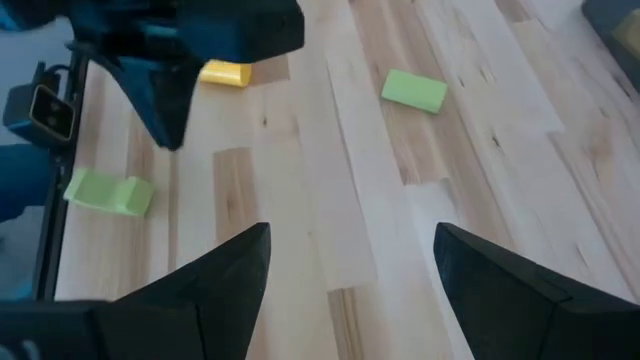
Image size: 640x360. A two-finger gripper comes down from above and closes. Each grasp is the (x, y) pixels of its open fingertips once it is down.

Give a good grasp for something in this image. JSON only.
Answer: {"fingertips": [[373, 87], [452, 102]]}

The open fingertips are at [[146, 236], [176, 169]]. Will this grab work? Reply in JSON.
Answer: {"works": false, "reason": "misses"}

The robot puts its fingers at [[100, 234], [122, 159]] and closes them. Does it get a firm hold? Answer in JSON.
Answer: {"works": true}

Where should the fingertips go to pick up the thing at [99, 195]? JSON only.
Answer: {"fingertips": [[105, 221], [125, 171]]}

